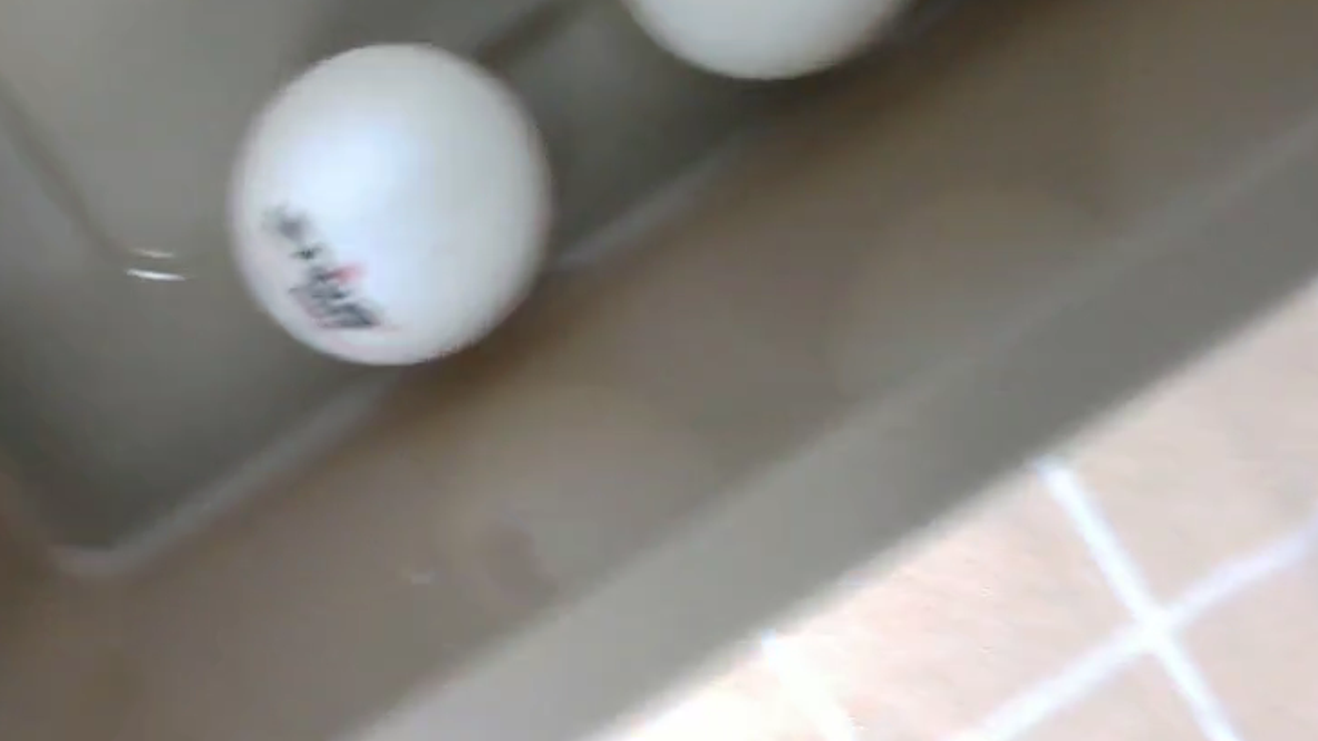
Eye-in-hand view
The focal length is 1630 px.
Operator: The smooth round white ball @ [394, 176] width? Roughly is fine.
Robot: 4 cm
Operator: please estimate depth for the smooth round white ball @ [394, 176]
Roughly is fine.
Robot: Roughly 19 cm from the viewpoint.
